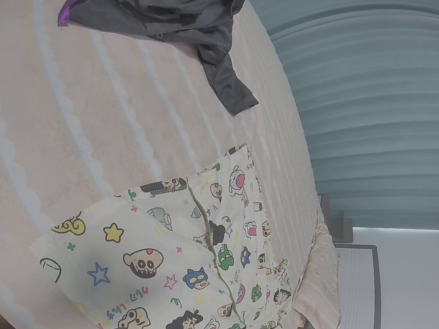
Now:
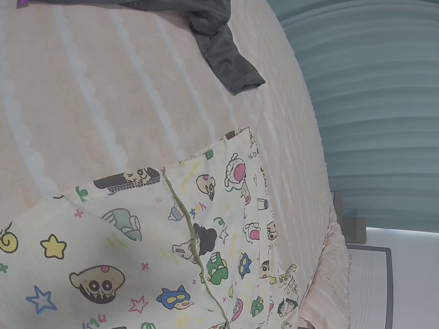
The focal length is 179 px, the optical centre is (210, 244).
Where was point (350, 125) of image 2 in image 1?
[335, 132]
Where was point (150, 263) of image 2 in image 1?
[181, 248]
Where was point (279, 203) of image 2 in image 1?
[271, 206]
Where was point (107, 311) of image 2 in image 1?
[149, 285]
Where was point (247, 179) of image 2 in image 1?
[245, 186]
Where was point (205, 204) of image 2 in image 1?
[217, 205]
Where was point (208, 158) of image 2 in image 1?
[217, 170]
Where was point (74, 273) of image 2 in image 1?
[127, 254]
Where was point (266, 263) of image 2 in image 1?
[262, 255]
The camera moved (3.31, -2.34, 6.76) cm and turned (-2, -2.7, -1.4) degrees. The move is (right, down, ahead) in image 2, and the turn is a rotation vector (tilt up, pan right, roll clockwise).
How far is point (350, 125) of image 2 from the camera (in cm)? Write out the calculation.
Same point in image 1: (335, 132)
Lens distortion: too large to triangulate
Depth by eye ~ 92.3 cm
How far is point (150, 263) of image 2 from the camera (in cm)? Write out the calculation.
Same point in image 1: (181, 248)
Lens distortion: small
With the camera's turn undone = (181, 248) rotated by (2, 2.7, 1.4) degrees = (190, 241)
Parallax in x = 190 - 150 = 40 px
Pixels from centre = 190 - 210 = -20 px
Depth = (focal length * move right - pixels from centre * move ahead) / parallax = (179 * 3.31 - (-20) * 6.76) / 40 = (592.49 - (-135.2)) / 40 = 727.69 / 40 = 18.2 cm
